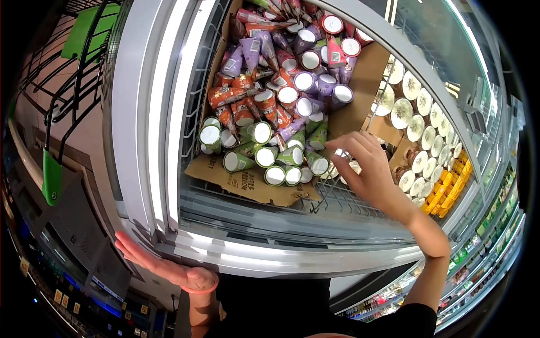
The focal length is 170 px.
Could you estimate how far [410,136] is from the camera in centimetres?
44.2

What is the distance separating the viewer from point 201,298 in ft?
0.719

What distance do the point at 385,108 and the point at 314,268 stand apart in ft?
1.494

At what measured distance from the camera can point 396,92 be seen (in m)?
0.402

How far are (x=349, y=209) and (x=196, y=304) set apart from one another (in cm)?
51.3

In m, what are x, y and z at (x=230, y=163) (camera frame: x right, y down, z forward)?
(-0.099, -0.015, 0.471)

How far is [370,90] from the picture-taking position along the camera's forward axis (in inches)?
13.08

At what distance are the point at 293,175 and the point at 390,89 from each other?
0.395 m

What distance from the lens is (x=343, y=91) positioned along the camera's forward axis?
411 millimetres

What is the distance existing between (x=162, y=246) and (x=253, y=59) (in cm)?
46.5

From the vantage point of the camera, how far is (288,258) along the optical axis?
24.4 cm

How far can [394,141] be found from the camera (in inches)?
21.24

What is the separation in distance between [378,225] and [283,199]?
1.420 feet

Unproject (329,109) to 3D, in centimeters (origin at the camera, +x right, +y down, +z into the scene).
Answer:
(20.5, -19.4, 51.6)

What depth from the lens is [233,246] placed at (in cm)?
22.7

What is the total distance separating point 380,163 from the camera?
0.620 ft

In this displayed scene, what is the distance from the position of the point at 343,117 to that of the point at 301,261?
39.1 cm

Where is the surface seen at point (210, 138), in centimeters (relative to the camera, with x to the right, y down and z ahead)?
(-14.0, -7.7, 41.3)
